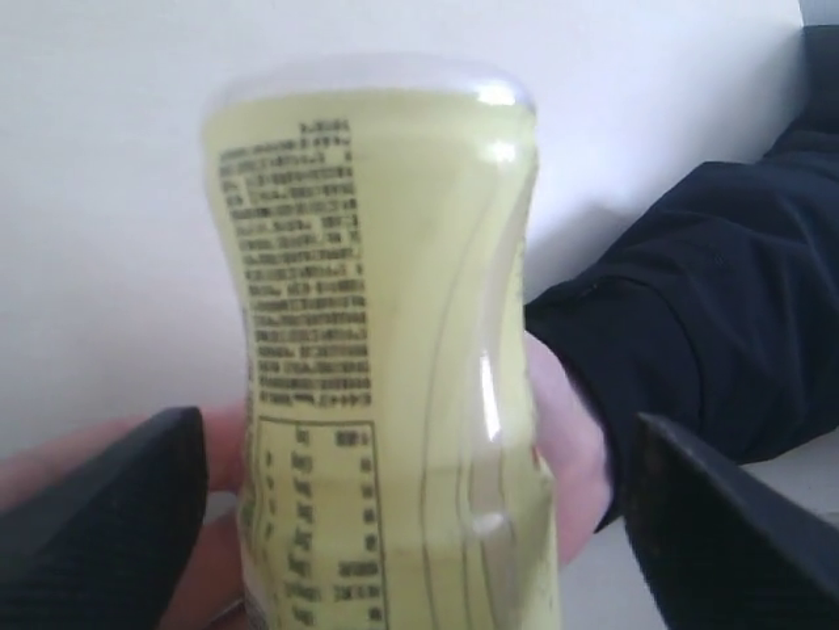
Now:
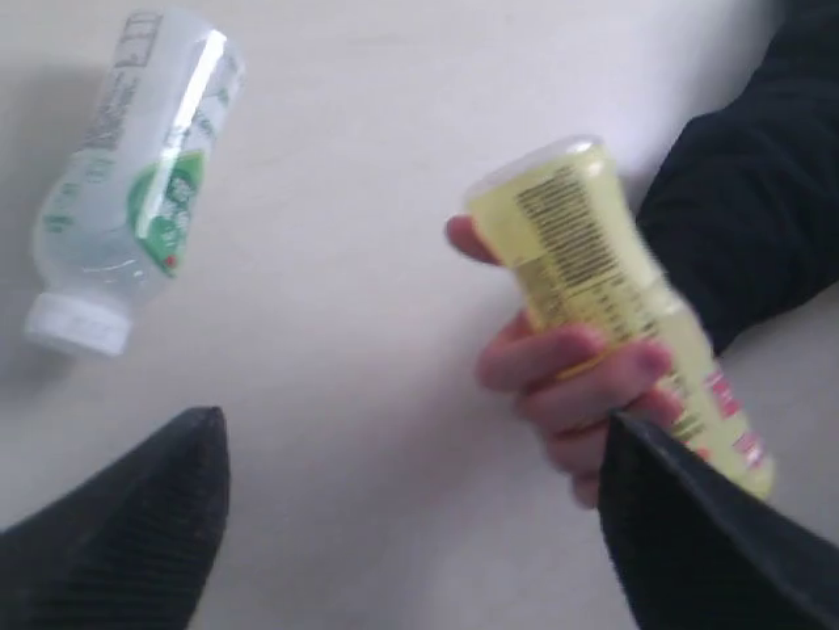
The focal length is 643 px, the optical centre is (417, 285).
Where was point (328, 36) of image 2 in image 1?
out of view
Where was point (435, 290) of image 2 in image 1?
hidden
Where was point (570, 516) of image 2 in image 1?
out of view
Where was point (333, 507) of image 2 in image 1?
out of view
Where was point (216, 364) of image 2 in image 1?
out of view
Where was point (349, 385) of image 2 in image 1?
[58, 392]
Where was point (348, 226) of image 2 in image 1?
[171, 107]
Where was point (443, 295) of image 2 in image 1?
hidden
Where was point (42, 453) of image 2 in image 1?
out of view
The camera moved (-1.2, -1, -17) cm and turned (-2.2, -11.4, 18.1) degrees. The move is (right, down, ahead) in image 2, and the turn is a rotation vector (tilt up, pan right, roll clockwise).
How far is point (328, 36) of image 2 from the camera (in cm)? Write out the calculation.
Match in image 1: out of view, so can't triangulate
Estimated depth ≈ 43.9 cm
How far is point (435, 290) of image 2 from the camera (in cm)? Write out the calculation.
Match in image 1: hidden, so can't triangulate
Estimated depth ≈ 41.0 cm
